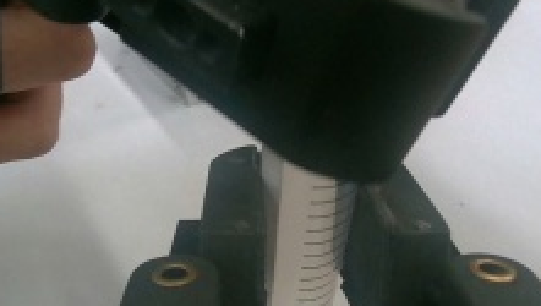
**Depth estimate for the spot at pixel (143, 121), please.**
The depth of the spot at pixel (143, 121) is 12.3 inches.

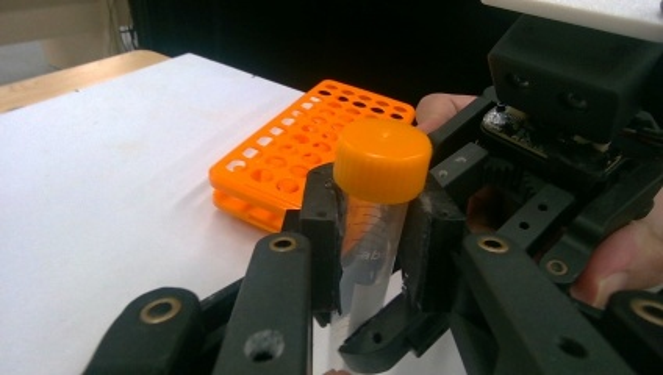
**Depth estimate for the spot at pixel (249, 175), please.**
The depth of the spot at pixel (249, 175) is 10.3 inches.

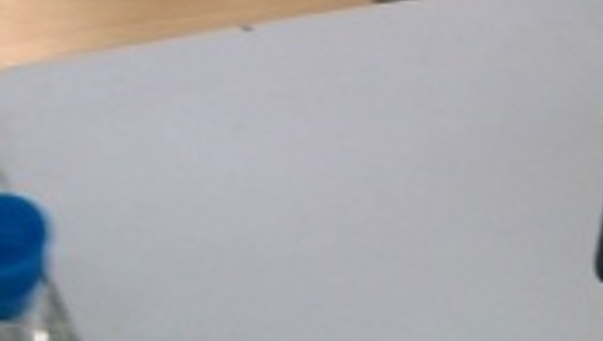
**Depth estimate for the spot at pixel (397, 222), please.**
The depth of the spot at pixel (397, 222) is 13.1 inches.

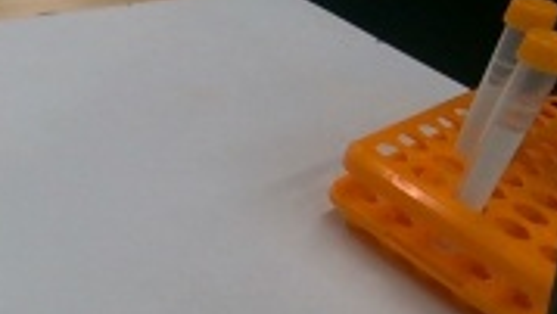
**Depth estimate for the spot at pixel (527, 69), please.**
The depth of the spot at pixel (527, 69) is 12.1 inches.

